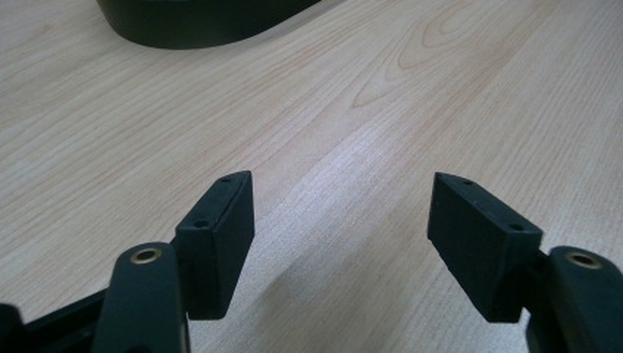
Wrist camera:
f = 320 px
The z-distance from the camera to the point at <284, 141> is 15.9cm.
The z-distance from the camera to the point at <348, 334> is 10.6cm.
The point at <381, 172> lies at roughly 14.6cm from the camera.
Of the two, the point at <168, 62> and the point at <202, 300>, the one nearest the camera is the point at <202, 300>.
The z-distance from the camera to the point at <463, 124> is 16.4cm.
